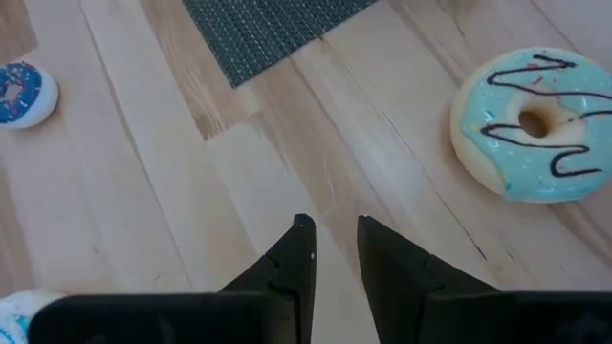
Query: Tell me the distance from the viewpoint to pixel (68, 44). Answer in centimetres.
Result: 23.5 cm
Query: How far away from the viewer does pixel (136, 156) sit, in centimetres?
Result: 20.4 cm
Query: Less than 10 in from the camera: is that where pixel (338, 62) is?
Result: yes
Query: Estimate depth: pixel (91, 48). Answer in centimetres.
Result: 23.1 cm
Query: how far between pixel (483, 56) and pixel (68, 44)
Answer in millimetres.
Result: 296 mm
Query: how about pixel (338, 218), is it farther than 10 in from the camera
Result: no
